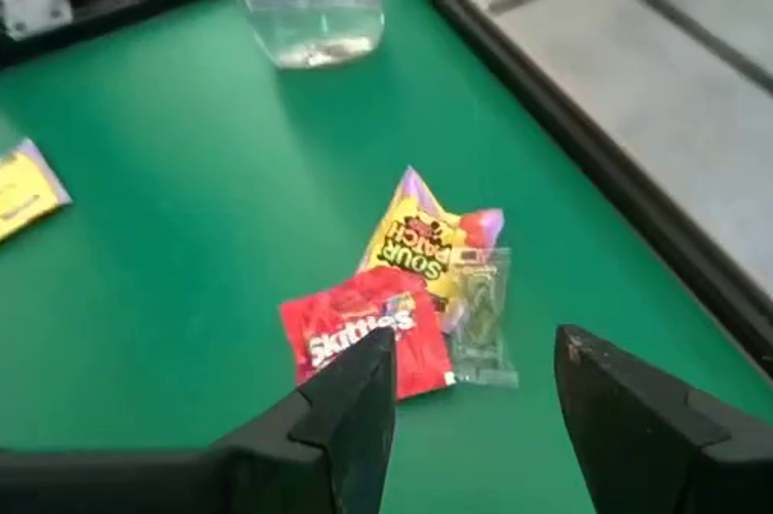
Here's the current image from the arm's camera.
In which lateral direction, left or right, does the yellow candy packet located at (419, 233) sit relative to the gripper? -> left
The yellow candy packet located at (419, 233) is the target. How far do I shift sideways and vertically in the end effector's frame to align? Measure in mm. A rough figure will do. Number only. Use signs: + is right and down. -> (-15, 22)
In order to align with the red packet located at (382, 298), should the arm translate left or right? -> left
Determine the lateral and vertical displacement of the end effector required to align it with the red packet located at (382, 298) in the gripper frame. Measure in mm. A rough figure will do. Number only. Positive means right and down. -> (-34, 50)
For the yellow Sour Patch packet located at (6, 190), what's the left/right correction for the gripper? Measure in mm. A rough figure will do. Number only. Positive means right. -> -302
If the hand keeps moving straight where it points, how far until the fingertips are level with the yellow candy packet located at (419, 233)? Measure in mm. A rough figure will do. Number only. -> 169
